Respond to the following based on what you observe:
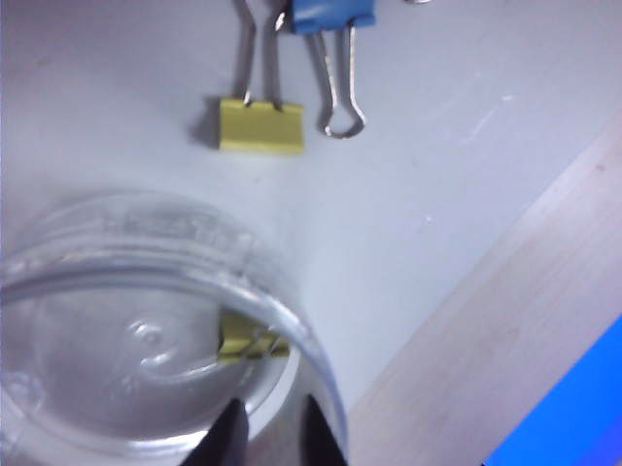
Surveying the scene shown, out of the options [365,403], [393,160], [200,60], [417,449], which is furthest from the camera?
[417,449]

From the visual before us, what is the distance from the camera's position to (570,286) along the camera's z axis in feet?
0.866

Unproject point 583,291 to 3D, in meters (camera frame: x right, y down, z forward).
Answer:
(0.159, 0.035, 0.267)

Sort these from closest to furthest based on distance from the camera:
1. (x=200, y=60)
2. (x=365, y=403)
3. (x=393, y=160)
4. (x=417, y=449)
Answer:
(x=200, y=60)
(x=393, y=160)
(x=365, y=403)
(x=417, y=449)

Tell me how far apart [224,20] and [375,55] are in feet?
0.158

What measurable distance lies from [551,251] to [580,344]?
0.072 meters

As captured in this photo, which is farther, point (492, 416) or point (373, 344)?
point (492, 416)

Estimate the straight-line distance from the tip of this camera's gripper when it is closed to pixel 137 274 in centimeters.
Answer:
6.5

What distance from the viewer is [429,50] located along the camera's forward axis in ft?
0.483

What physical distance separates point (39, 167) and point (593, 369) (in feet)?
1.062

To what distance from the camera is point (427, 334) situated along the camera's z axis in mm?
249

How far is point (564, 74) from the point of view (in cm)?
16.2

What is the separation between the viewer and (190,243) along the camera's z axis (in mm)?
139

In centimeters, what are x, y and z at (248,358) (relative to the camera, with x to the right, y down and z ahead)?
(-2.5, 4.4, 15.5)

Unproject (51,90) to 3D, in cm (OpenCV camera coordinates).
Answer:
(-7.4, -4.0, 12.3)

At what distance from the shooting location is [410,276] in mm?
171

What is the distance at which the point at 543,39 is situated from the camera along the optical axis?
0.156 metres

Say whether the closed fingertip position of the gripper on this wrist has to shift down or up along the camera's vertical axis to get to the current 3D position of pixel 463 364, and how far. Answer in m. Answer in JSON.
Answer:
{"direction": "down", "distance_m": 0.039}

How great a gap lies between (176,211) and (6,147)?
4.9 cm

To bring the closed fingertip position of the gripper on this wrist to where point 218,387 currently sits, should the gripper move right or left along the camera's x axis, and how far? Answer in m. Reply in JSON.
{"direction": "left", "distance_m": 0.027}

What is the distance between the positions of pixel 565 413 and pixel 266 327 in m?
0.248

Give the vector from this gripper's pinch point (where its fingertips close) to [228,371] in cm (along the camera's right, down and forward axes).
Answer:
(-2.3, 1.1, 6.2)

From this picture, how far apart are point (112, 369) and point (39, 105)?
8.4 cm

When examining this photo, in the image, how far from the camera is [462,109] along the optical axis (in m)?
0.156

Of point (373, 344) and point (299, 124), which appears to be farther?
point (373, 344)

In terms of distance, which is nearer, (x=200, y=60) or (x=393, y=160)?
(x=200, y=60)

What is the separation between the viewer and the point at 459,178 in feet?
0.537
